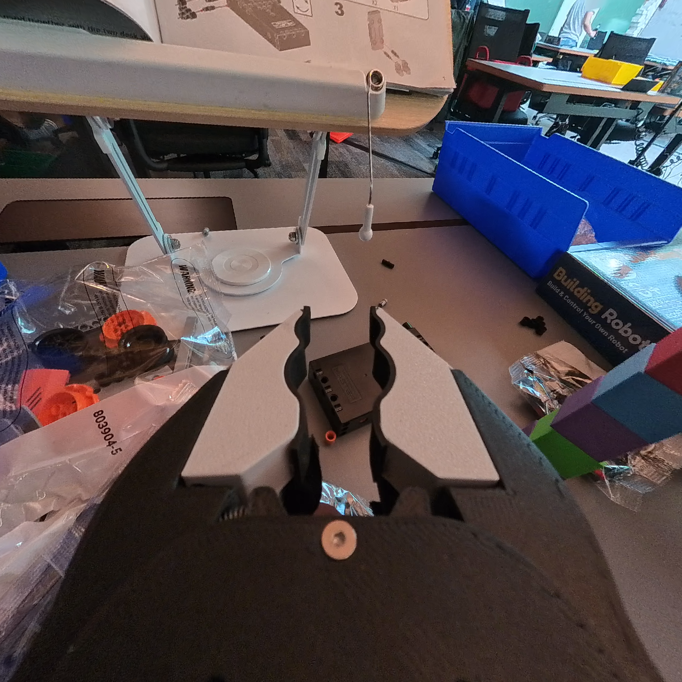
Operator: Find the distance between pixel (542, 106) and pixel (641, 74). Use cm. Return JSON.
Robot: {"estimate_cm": 171.3}
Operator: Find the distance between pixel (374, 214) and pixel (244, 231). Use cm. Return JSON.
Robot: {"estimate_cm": 19.9}
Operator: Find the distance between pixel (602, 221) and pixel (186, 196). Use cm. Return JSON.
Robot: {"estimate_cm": 63.0}
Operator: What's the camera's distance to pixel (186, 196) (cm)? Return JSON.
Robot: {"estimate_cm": 40.6}
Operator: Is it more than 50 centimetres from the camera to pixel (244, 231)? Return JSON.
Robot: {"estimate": false}
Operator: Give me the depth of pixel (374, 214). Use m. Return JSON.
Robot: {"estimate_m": 0.441}
